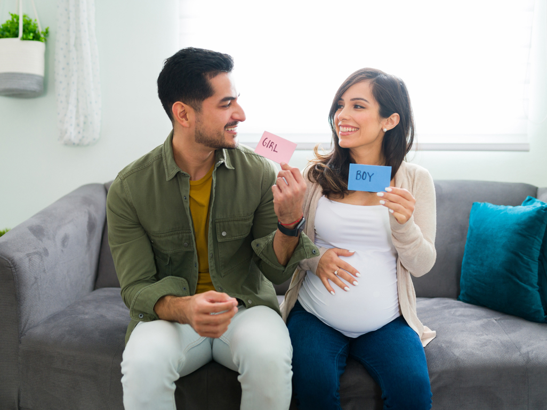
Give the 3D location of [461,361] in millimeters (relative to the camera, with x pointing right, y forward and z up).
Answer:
(590, 1240, -490)

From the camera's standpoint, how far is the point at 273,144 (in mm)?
1227

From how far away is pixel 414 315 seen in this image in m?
1.31

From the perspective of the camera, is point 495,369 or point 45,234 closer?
point 495,369

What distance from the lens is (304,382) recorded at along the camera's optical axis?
1.10 metres

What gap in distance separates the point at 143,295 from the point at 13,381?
26.4 inches

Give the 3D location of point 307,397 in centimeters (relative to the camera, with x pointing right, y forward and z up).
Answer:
(9, 109, -53)

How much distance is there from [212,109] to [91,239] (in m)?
0.97

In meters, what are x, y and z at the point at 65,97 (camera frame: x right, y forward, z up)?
(-1.10, 2.10, 0.57)

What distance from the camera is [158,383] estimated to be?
1008 millimetres

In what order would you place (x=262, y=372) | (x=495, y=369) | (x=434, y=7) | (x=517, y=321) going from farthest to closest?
1. (x=434, y=7)
2. (x=517, y=321)
3. (x=495, y=369)
4. (x=262, y=372)

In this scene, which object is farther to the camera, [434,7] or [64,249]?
[434,7]

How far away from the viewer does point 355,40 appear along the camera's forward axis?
2088 mm

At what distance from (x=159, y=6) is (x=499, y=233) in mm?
1995

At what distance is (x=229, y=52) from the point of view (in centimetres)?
215

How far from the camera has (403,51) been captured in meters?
2.08

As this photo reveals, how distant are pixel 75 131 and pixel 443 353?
2.01 m

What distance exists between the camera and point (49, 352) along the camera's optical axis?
133 cm

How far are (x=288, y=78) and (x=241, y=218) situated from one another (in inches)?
44.1

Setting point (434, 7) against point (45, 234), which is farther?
point (434, 7)

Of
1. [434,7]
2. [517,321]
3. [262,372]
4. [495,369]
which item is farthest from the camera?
[434,7]

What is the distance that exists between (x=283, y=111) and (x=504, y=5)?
4.10 ft

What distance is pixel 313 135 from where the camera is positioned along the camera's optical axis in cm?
218
